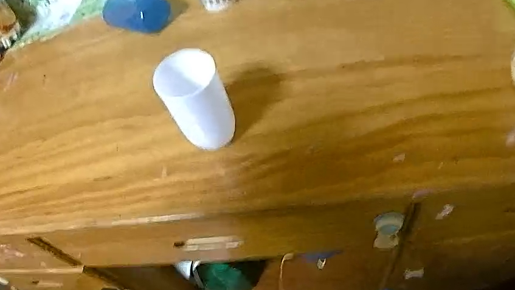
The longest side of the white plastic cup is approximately 10 cm.
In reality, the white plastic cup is 5 cm wide.
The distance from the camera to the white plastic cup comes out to 32 cm.
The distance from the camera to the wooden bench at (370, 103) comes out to 36 cm.
